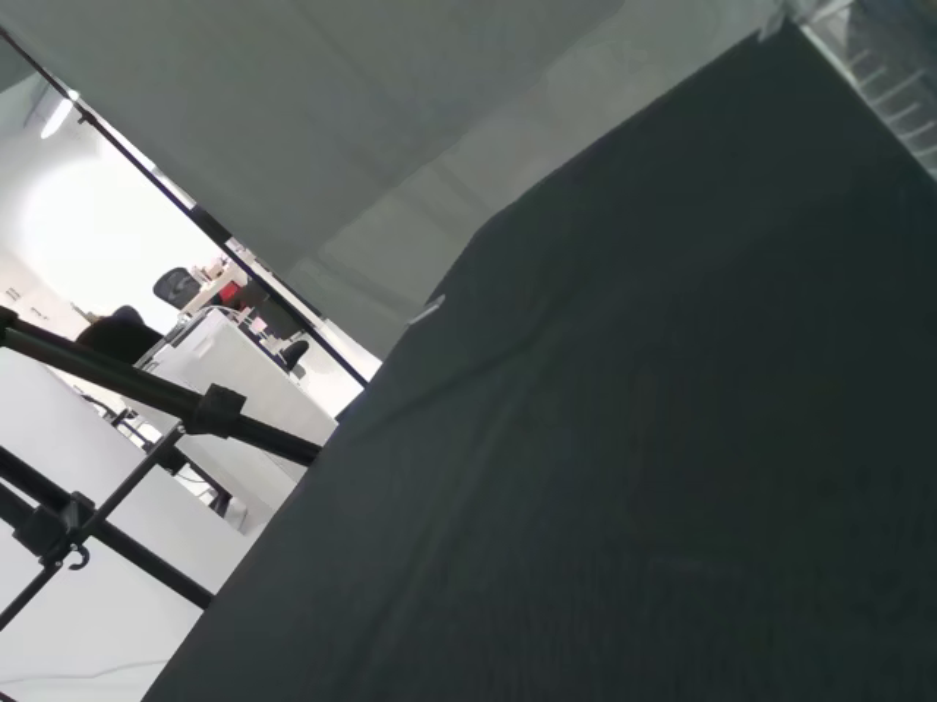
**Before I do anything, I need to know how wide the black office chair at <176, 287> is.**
256 millimeters

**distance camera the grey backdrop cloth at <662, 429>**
334 millimeters

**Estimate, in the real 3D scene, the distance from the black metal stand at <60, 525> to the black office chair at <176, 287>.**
5943 millimeters

